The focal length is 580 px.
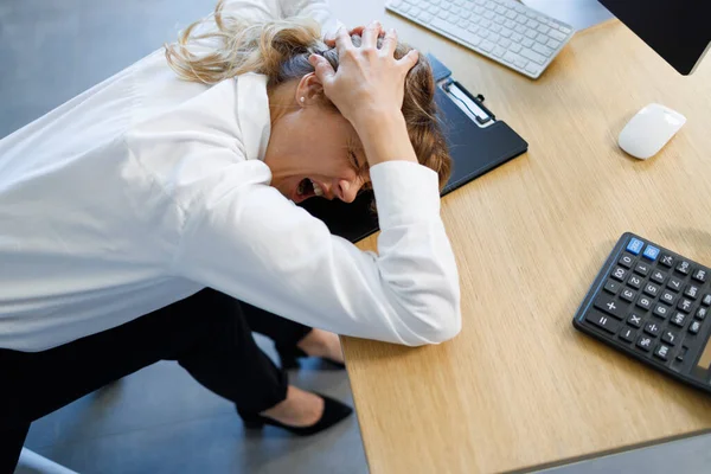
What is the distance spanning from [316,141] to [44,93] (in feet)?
5.16

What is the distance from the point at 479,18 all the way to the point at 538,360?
2.10ft

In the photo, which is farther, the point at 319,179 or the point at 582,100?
the point at 582,100

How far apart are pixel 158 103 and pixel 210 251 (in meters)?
0.25

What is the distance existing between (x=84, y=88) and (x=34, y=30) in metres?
0.45

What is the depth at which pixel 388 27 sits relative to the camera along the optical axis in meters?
1.03

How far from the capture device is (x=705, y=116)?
90cm

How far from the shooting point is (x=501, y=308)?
0.71 metres

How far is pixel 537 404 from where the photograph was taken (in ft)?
2.10

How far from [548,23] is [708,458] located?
2.37 ft

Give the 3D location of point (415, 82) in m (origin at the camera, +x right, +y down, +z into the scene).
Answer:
(0.09, -0.22, 0.84)

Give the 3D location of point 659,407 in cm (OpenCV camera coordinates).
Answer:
(33, 19, 64)

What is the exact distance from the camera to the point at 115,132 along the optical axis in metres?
0.75

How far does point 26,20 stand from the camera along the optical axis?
2.19 meters

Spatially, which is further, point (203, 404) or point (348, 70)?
point (203, 404)

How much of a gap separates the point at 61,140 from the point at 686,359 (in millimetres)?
833

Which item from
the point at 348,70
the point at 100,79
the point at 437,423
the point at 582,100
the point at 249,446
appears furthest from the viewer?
the point at 100,79

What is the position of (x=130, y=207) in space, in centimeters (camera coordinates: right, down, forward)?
(-27, -3, 69)

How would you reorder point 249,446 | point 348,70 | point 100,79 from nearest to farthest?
point 348,70 → point 249,446 → point 100,79

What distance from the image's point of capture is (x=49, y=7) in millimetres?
2230

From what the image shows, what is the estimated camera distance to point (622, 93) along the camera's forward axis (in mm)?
938

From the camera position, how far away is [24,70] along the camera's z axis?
202 centimetres

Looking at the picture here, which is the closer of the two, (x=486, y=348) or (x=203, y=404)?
(x=486, y=348)
